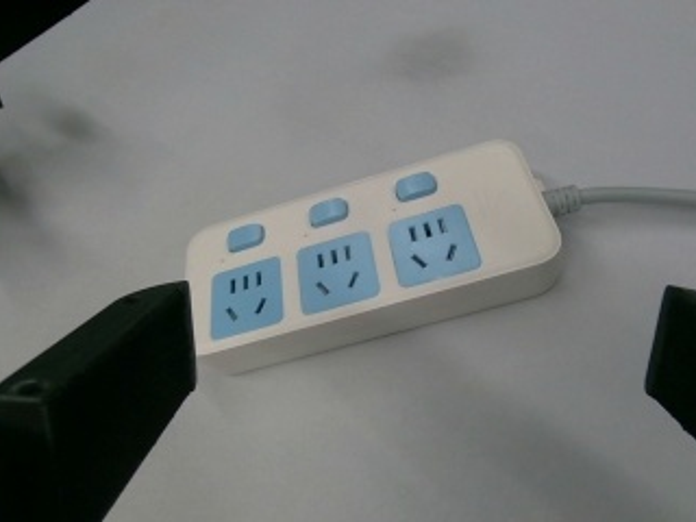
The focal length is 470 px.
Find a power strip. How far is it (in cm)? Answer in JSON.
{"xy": [420, 244], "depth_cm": 20.0}
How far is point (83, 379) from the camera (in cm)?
6.2
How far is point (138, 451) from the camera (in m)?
0.073
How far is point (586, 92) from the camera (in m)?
0.256
